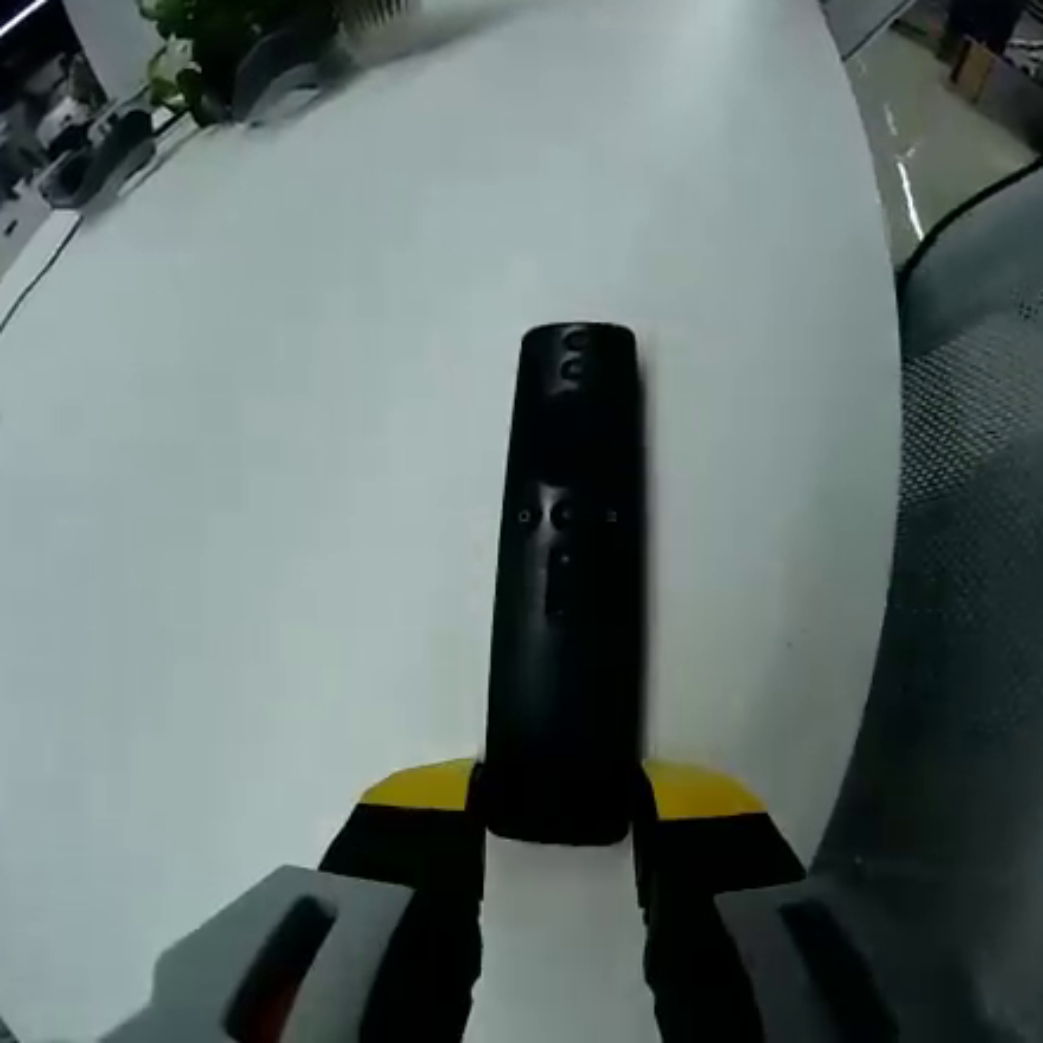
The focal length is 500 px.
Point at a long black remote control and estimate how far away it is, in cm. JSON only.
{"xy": [558, 783], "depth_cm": 10.3}
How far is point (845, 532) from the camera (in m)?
0.14
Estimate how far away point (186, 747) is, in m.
0.12
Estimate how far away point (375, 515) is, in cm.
14.9
